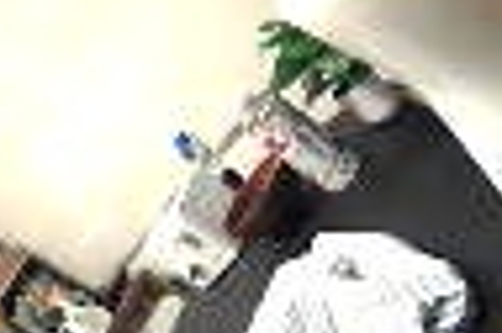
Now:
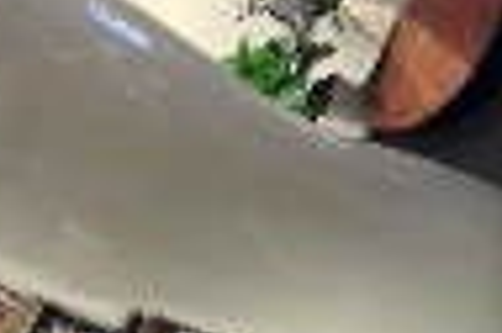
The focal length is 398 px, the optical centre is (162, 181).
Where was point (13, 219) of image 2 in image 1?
out of view
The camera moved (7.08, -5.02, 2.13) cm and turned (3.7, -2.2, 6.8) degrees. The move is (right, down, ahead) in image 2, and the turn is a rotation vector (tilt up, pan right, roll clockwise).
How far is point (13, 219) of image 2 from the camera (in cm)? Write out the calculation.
Match in image 1: out of view, so can't triangulate
Estimated depth ≈ 4.1 cm
